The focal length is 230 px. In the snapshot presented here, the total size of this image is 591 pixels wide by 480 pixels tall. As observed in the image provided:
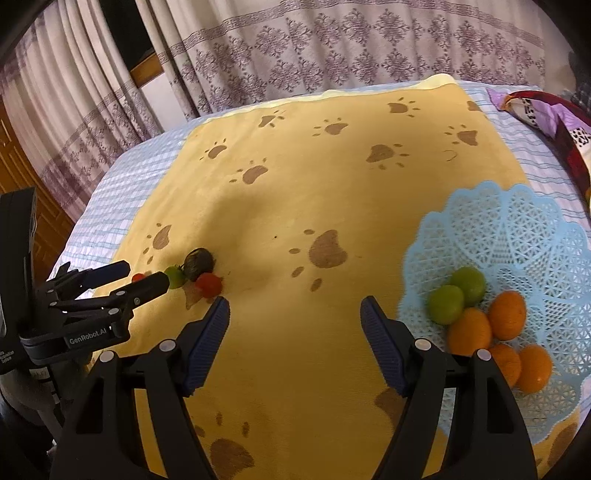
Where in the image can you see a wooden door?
(49, 226)

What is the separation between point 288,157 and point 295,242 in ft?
0.532

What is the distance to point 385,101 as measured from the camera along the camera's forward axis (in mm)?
358

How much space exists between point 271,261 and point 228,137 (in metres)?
0.341

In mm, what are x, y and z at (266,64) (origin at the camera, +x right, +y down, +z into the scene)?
(-101, -665, 651)

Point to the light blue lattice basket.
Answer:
(517, 236)

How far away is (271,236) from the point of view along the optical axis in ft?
0.844

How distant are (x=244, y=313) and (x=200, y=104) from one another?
880 mm

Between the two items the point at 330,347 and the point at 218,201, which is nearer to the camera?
the point at 330,347

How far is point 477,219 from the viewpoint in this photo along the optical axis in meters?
0.157

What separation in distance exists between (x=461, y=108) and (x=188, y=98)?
2.974ft

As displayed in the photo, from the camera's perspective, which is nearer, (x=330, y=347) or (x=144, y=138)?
(x=330, y=347)

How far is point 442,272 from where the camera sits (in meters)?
0.157

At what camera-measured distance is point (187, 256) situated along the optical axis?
0.251 meters

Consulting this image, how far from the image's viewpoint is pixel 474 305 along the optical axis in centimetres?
12.9

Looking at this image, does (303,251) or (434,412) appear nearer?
(434,412)

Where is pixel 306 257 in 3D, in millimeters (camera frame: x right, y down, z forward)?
(13, 15, 228)

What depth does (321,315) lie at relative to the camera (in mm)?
187

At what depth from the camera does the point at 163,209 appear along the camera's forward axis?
350 millimetres
